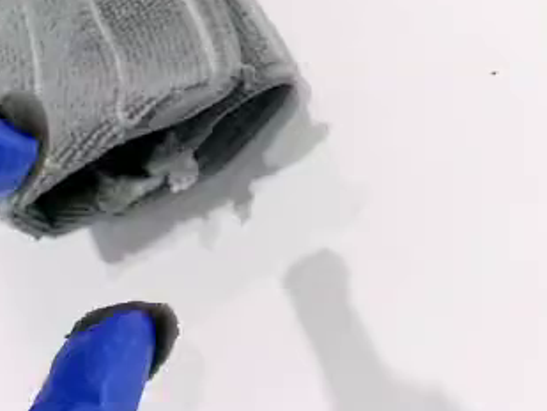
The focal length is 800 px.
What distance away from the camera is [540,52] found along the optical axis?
179mm

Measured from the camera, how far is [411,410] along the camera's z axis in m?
0.202

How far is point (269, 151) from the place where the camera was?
223 mm

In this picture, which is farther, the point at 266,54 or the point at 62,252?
the point at 62,252

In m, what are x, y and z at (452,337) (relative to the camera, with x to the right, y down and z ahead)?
(0.043, 0.032, 0.195)

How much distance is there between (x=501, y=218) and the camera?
0.615 ft

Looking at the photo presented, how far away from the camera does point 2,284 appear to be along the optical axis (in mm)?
302

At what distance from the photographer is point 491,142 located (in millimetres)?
187

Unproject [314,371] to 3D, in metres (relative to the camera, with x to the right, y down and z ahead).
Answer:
(0.011, 0.045, 0.218)

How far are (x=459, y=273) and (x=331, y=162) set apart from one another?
4.3cm

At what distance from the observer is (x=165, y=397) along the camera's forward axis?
253mm

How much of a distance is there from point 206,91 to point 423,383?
0.089 metres

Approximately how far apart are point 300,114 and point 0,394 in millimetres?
175

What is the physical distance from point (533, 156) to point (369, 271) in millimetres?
50

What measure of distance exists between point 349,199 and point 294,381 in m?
0.054

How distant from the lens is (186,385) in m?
0.247

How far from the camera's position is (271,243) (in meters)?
0.225

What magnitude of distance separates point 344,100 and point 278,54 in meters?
0.021

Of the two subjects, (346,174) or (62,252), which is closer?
(346,174)

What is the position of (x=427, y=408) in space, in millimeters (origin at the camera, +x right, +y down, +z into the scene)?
(38, 50, 200)
